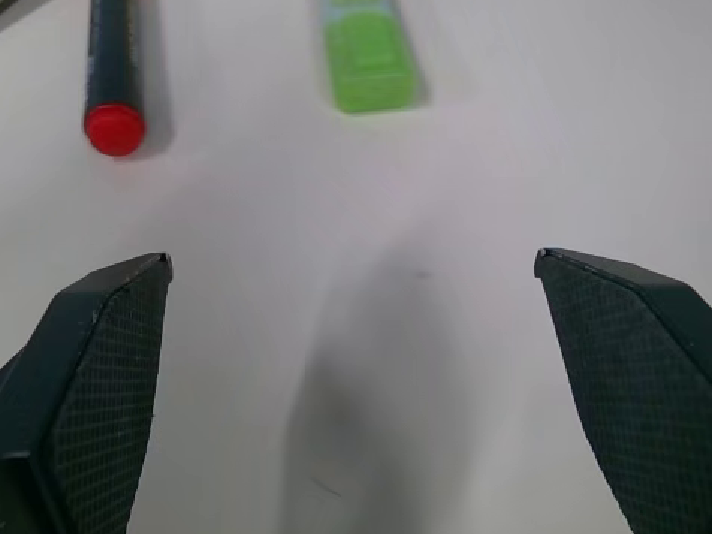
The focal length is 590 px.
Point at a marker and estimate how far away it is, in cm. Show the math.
Pixel: (114, 47)
Opposite edges: (89, 49), (136, 49)
Size in pixels = 136 - 89 = 47 px
Physical size ≈ 1.6 cm
Depth = focal length × physical size / size in pixels = 590 × 1.6 / 47 = 20.1 cm
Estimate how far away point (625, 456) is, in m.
0.07
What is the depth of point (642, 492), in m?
0.07
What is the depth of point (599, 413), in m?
0.08
